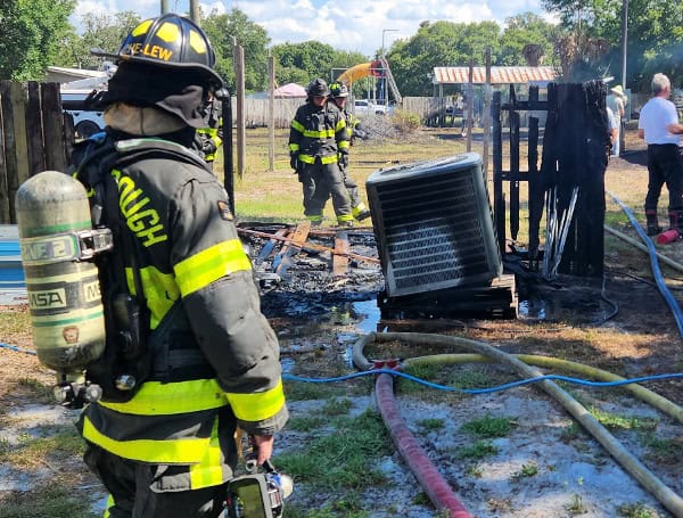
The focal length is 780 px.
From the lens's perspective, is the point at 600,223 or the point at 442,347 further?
the point at 600,223

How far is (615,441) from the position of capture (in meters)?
3.78

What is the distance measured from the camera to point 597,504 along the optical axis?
3.39m

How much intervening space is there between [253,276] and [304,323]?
14.4 feet

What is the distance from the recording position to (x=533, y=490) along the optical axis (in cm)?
356

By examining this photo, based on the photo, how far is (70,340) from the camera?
2008 millimetres

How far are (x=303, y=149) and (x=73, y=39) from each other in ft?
148

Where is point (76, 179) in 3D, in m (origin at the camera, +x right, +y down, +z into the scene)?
(-0.74, -0.22, 2.17)

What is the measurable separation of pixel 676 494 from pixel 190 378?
7.76ft

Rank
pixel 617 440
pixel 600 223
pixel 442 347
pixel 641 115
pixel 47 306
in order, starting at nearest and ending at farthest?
pixel 47 306, pixel 617 440, pixel 442 347, pixel 600 223, pixel 641 115

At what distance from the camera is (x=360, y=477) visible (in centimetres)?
374

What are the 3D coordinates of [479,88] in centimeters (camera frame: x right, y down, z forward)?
(935, -1154, 5253)

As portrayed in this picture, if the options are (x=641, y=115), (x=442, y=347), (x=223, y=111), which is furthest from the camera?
(x=641, y=115)

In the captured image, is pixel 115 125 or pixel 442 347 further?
pixel 442 347

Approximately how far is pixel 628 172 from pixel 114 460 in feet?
59.5

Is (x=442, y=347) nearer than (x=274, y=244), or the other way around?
(x=442, y=347)

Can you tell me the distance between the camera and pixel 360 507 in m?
3.50

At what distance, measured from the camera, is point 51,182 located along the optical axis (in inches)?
77.9

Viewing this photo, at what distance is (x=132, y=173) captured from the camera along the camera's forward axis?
6.86 ft

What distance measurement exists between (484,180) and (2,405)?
3.77m

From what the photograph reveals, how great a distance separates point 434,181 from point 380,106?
44.9 m

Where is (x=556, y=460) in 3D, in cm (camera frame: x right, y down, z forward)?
(105, 99, 381)

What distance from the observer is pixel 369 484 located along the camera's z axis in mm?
3680
